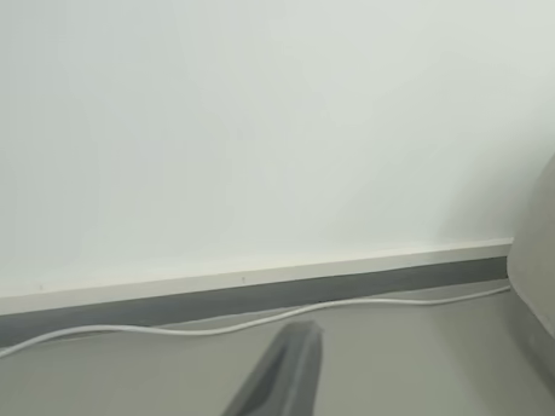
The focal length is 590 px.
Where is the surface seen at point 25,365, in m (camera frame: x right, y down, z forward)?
(-0.263, 0.172, 0.707)

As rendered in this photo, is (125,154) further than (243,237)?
No

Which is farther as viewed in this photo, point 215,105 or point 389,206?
point 389,206

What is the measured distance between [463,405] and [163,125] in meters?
0.437

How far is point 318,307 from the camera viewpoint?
0.780 metres

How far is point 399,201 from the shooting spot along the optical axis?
74.5 cm

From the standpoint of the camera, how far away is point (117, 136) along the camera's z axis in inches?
25.05

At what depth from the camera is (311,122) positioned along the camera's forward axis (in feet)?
2.179

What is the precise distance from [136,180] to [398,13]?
314mm

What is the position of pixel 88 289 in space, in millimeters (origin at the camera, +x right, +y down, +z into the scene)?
(-198, 92, 717)

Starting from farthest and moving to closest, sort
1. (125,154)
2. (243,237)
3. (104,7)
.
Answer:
(243,237), (125,154), (104,7)

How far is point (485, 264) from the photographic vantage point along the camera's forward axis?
0.826 meters

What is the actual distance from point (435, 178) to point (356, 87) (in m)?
0.165

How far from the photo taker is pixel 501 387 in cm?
65.7

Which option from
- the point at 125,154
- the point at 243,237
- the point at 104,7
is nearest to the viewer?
the point at 104,7

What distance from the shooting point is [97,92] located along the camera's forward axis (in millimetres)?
611

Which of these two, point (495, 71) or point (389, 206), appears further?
point (389, 206)

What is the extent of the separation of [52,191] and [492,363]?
1.705 feet

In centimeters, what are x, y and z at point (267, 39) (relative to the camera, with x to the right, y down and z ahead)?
(-0.4, -15.9, 60.9)

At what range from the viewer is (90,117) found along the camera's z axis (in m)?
0.623

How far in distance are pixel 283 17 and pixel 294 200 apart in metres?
0.204

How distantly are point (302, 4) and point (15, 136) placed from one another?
0.936 feet

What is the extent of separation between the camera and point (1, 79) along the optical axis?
1.946ft
